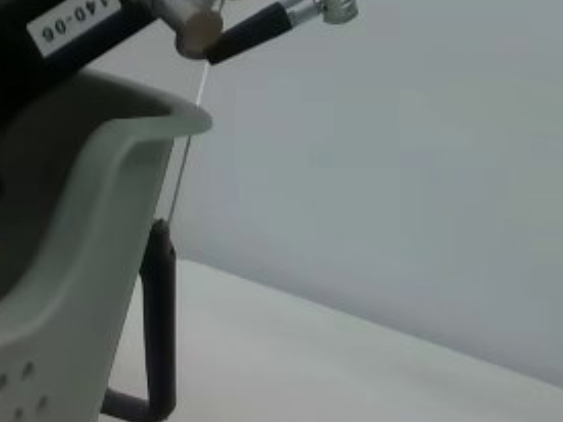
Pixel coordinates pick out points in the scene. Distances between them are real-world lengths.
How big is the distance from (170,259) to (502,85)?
1.211 feet

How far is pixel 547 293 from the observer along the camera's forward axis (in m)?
0.85

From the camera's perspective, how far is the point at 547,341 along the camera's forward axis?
853 mm

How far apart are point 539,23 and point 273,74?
200 mm

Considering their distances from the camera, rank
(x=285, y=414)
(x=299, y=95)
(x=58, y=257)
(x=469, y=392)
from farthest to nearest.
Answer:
(x=299, y=95), (x=469, y=392), (x=285, y=414), (x=58, y=257)

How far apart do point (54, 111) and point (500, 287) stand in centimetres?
56.9

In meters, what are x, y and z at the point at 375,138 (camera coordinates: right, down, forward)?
(0.067, -0.052, 0.888)

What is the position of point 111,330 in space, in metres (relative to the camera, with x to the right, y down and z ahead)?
(-0.040, 0.028, 0.301)

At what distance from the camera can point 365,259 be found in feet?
2.95

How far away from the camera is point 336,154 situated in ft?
2.96

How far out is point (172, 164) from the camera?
95.3cm

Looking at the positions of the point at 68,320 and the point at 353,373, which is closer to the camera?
the point at 68,320

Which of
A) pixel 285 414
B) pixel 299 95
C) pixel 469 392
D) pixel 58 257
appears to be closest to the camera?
pixel 58 257

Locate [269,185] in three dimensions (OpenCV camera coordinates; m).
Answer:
(-0.009, -0.019, 0.924)

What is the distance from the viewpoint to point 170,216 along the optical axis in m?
0.96

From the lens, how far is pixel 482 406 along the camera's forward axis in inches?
29.95

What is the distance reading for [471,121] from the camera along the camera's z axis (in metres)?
0.86

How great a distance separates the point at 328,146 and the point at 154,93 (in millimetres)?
582

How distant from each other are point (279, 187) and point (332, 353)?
0.561ft

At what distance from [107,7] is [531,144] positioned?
23.46 inches

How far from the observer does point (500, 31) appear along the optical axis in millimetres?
846

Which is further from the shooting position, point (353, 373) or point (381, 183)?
point (381, 183)

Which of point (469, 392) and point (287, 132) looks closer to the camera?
point (469, 392)
